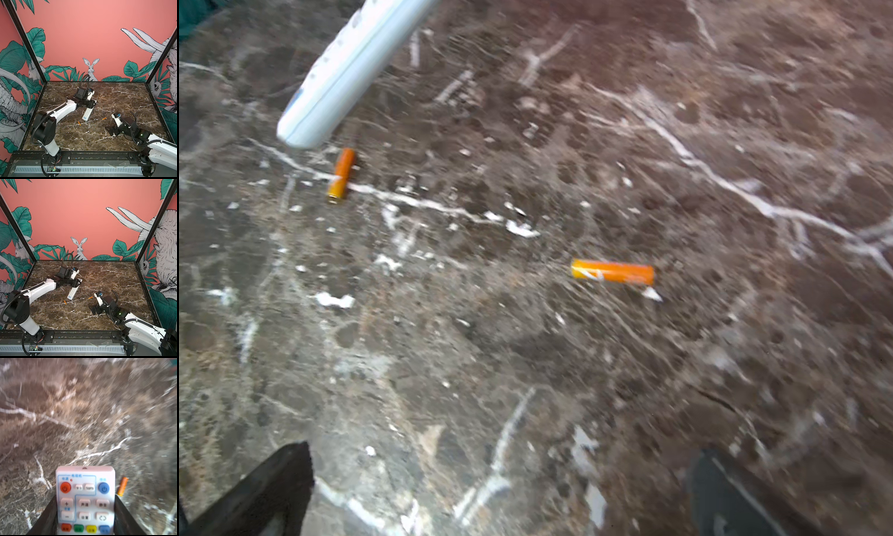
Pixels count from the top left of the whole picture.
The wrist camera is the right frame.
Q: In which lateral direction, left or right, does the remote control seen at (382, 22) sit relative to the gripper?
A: Left.
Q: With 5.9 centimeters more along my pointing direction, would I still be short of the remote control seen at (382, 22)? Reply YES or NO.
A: YES.
